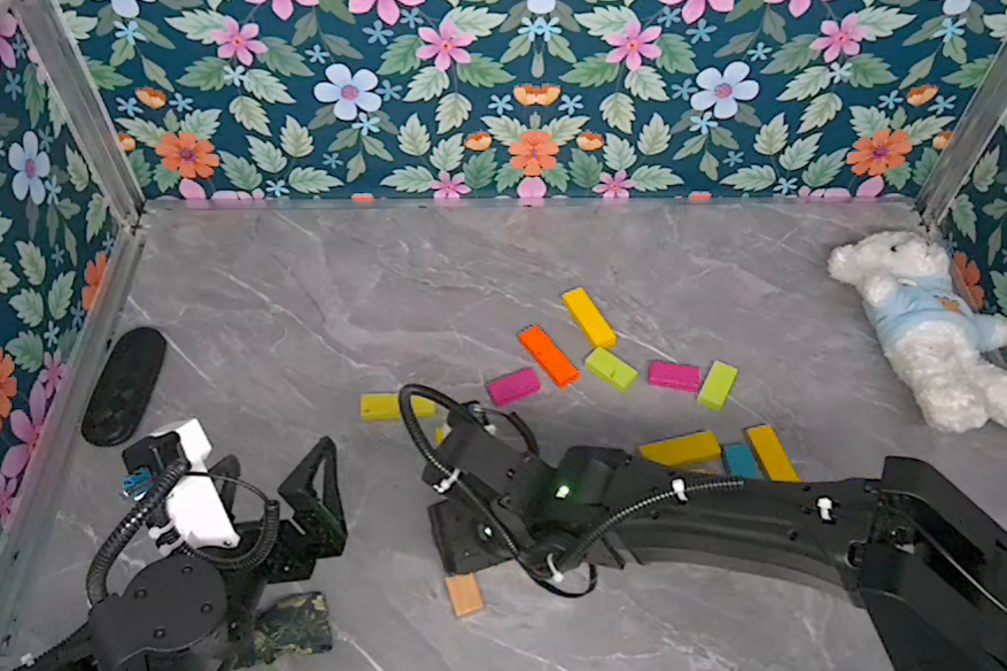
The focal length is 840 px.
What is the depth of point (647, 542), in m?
0.559
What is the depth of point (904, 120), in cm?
116.2
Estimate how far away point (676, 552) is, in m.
0.549
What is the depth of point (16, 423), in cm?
99.8
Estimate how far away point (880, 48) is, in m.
1.068
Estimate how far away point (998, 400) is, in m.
0.936
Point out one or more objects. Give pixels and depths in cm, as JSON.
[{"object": "white teddy bear", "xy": [915, 301], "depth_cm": 99.2}, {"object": "black oval case", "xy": [128, 379], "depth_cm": 100.8}, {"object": "yellow block at back", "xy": [586, 313], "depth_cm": 109.3}, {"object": "floral patterned pouch", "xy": [308, 624], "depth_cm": 83.4}]
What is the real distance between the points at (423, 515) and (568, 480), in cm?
35.7
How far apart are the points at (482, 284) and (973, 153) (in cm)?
70.0
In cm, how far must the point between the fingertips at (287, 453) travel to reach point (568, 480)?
22.8
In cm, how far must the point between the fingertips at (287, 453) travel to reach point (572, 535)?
24.0
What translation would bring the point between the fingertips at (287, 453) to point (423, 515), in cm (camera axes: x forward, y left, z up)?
25.6, -8.9, -12.1
